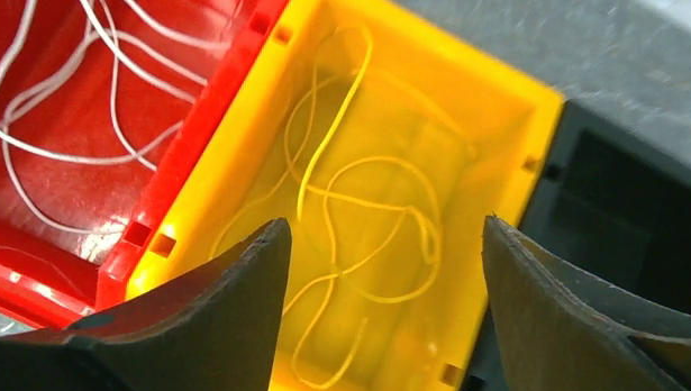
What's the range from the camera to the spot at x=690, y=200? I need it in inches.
8.4 inches
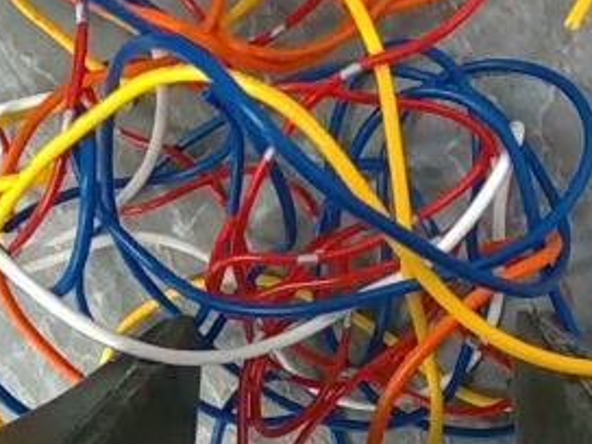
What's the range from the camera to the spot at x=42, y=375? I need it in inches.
7.3 inches
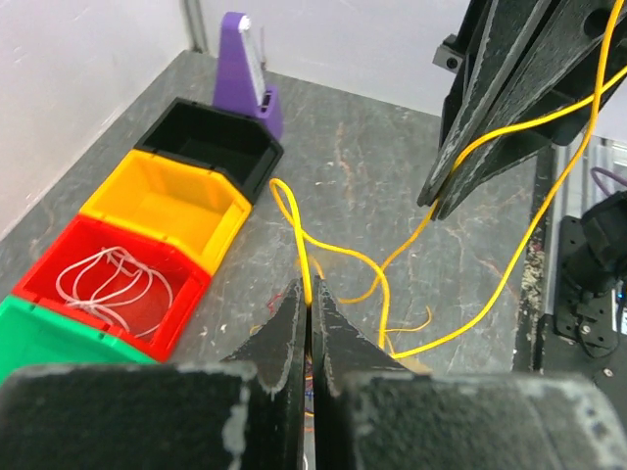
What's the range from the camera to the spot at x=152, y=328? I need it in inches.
20.6 inches
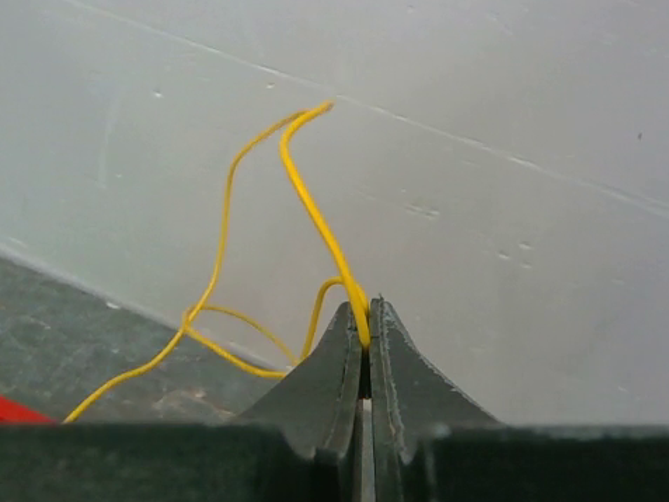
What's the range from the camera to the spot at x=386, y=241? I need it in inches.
14.4 inches
